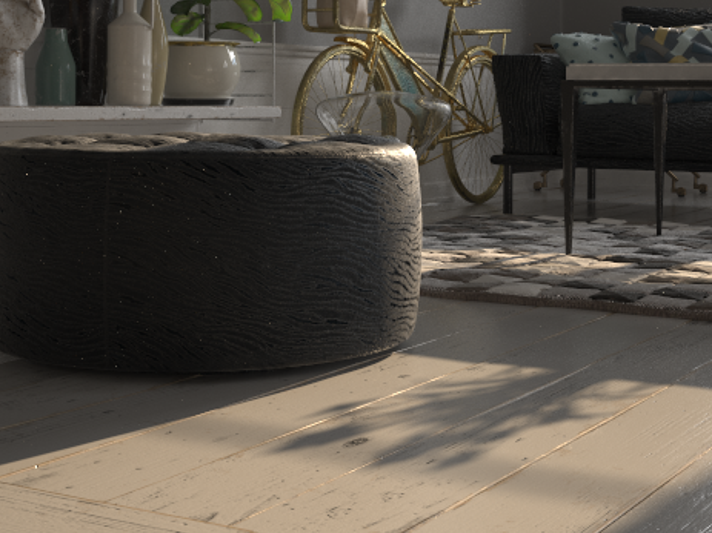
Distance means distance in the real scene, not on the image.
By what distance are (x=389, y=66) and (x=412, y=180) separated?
2.57m

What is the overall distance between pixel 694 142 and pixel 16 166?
292 centimetres

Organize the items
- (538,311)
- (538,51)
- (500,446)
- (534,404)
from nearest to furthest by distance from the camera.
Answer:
(500,446)
(534,404)
(538,311)
(538,51)

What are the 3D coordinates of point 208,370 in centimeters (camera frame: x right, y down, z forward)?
(-21, 15, 201)

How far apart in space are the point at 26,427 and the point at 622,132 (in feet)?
10.5

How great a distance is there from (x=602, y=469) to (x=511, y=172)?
342 cm

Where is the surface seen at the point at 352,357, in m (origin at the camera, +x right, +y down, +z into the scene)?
(0.00, 0.14, 2.11)

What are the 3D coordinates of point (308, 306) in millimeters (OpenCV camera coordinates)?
(-70, 57, 2037)

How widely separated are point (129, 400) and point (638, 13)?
375cm

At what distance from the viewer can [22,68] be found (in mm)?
3283

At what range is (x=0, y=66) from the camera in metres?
3.23

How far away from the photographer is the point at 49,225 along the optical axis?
2024 mm

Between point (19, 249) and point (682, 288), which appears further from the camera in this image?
point (682, 288)

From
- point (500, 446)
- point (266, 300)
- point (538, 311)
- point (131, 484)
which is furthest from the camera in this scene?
point (538, 311)

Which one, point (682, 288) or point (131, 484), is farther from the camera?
point (682, 288)

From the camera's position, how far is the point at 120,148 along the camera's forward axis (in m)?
2.07

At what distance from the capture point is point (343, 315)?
2077mm

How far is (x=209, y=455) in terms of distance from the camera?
1625 millimetres

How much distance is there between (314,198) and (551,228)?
7.48 ft

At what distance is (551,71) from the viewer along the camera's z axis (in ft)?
15.9

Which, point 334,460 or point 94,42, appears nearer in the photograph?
point 334,460

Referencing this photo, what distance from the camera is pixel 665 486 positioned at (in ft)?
4.91

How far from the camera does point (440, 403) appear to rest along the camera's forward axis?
189 centimetres
